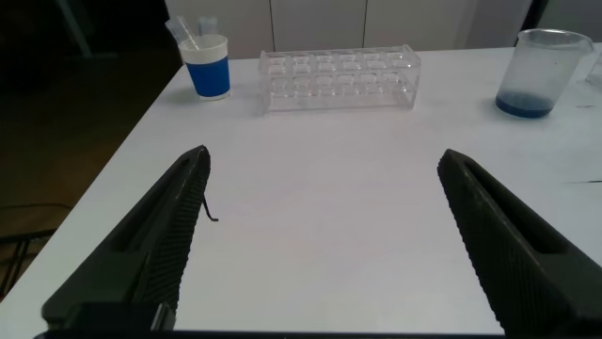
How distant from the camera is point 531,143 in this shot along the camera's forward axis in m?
0.40

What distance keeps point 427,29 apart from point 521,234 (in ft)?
4.34

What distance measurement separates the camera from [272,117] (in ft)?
1.56

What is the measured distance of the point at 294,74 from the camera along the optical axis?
44.8cm

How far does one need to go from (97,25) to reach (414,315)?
3893 mm

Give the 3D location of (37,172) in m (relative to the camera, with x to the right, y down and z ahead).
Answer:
(-1.435, 0.024, 1.671)

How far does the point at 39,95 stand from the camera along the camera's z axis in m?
2.40

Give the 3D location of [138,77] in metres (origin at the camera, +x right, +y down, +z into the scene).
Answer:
(-1.324, -0.766, 2.553)

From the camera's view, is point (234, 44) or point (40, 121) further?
point (40, 121)

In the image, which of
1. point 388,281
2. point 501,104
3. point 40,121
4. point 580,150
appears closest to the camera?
point 388,281

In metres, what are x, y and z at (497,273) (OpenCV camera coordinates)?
(0.055, 0.029, 0.083)

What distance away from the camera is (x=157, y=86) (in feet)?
7.92

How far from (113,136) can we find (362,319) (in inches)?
82.23

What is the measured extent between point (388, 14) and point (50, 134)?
2.16 metres

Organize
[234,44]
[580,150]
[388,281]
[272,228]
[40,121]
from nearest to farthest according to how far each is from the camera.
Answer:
[388,281] → [272,228] → [580,150] → [234,44] → [40,121]

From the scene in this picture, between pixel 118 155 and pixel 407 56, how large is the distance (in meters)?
0.44

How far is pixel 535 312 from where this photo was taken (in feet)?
0.23

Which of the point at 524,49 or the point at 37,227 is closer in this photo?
the point at 524,49

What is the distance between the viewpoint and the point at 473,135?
0.41 metres

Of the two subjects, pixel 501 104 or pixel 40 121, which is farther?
pixel 40 121

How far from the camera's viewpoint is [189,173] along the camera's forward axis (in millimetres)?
100

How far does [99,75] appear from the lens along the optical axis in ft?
8.62

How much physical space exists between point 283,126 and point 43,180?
1.79 meters
